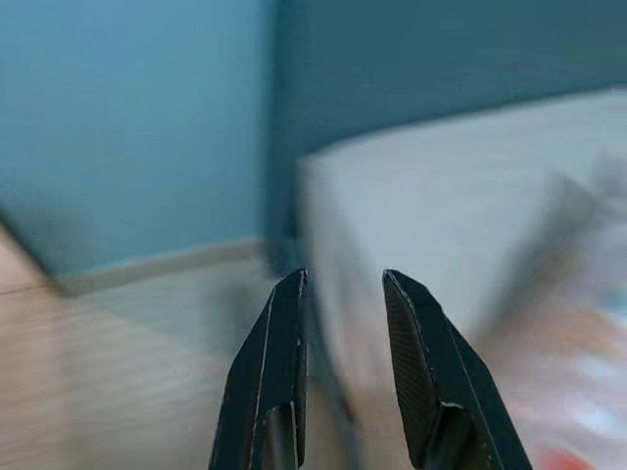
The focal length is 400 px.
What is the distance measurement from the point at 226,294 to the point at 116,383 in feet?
0.879

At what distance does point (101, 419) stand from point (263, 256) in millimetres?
446

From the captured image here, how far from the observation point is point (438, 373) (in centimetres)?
7.3

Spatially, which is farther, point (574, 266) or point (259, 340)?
point (574, 266)

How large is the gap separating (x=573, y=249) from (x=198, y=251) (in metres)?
0.669

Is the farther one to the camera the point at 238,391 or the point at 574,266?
the point at 574,266

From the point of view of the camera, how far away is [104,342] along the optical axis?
31.07 inches

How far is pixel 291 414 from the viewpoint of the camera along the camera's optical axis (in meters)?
0.069

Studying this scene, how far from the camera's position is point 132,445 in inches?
29.86

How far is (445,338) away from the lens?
3.17 inches

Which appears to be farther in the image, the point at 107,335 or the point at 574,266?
the point at 107,335

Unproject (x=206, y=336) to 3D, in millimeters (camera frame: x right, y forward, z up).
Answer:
(-218, 806, -214)

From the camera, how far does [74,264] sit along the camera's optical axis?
0.790 m

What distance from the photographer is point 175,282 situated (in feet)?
2.809

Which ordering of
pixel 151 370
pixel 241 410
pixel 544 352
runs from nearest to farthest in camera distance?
1. pixel 241 410
2. pixel 544 352
3. pixel 151 370

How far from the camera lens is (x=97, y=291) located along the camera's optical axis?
0.830 meters

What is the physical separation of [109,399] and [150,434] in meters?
0.104

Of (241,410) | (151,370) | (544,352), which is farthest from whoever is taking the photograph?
(151,370)

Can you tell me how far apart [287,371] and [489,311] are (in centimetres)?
35.4

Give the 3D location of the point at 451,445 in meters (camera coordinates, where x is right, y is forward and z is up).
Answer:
(0.024, 0.070, -0.038)

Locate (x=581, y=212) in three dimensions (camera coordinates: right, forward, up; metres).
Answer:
(0.321, 0.477, 0.021)

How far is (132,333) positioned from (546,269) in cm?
73.6

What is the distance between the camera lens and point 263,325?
0.275 ft
